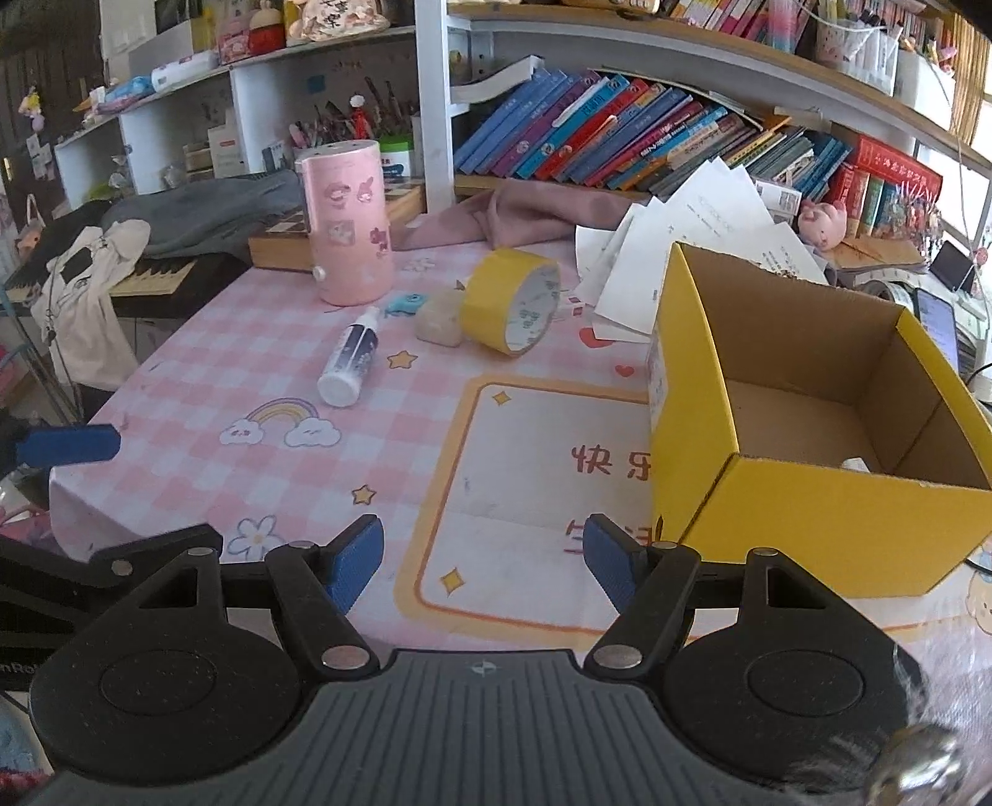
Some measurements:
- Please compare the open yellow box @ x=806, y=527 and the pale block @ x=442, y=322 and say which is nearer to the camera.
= open yellow box
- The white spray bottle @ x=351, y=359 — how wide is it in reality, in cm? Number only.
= 3.1
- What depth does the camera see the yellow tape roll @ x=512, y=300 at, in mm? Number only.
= 344
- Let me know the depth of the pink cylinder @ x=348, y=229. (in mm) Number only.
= 407
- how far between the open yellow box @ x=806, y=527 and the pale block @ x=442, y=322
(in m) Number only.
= 0.317
